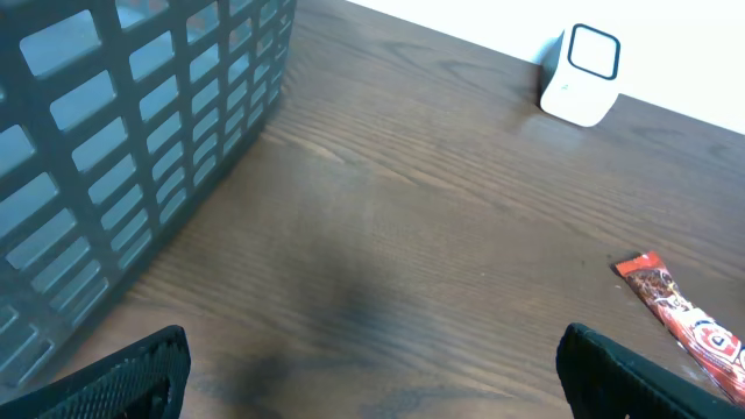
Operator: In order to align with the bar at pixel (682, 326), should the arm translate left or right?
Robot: Right
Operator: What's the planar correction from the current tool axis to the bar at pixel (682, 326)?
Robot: Right: 0.282 m; down: 0.175 m
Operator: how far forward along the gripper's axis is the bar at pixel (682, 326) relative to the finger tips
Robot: Approx. 0.192 m
